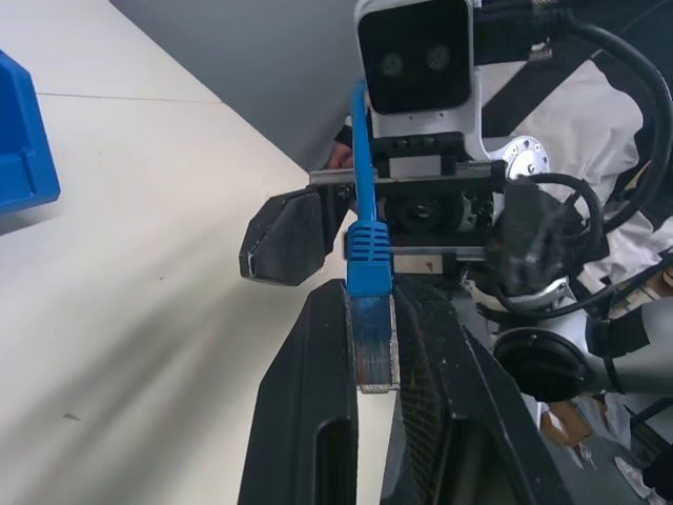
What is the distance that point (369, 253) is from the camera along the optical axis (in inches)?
3.90

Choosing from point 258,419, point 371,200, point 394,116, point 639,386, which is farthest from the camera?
point 639,386

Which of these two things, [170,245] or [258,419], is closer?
[258,419]

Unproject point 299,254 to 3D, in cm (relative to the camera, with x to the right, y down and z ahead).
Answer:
(-1.4, 0.2, 14.6)

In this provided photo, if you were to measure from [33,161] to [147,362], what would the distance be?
5.04 inches

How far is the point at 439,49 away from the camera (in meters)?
0.139

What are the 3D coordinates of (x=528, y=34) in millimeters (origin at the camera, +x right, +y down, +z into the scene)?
(64, -72, 141)

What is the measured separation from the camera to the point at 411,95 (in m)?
0.151

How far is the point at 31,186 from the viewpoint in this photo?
228 mm

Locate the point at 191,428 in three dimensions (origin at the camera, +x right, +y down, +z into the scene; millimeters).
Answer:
(-83, 102, 235)

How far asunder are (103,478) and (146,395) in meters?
0.049

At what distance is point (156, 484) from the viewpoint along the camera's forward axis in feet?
0.658

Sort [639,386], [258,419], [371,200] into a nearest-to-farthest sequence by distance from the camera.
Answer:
[258,419]
[371,200]
[639,386]

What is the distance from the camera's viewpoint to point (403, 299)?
0.087 meters

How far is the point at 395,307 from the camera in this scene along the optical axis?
0.297 ft

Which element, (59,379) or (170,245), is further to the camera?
(170,245)

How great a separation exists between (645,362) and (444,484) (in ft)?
0.975

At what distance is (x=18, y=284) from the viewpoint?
0.733 ft

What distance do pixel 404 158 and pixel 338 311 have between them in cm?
9.6

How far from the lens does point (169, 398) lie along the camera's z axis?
239 millimetres

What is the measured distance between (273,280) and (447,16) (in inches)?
3.88

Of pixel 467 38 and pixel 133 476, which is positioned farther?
pixel 133 476

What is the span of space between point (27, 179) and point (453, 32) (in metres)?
0.228
